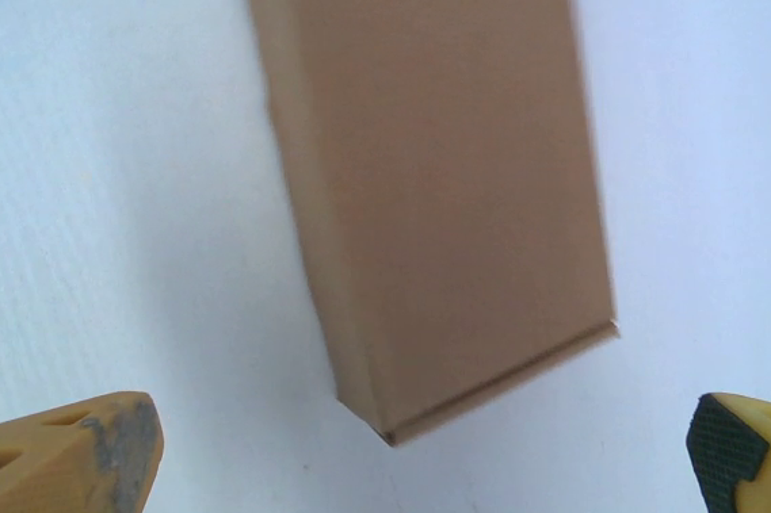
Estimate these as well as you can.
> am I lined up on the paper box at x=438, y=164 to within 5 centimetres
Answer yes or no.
yes
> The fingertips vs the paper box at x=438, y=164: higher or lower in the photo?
lower
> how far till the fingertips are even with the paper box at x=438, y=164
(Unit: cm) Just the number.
8
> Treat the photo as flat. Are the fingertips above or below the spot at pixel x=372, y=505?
above
